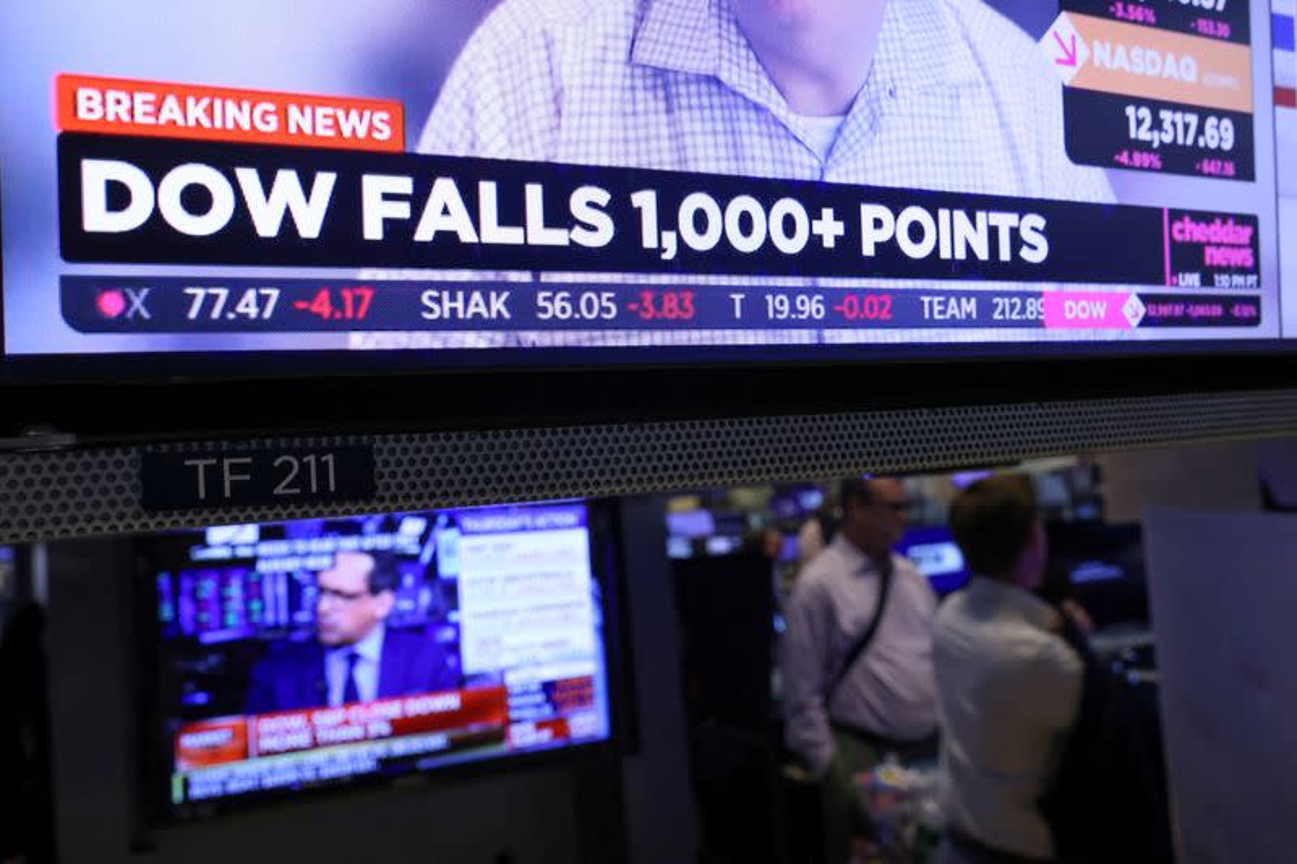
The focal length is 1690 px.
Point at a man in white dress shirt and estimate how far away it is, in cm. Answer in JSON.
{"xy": [1002, 680], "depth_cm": 385.7}
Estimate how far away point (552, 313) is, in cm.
195.6
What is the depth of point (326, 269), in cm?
188.4
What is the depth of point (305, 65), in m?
1.891
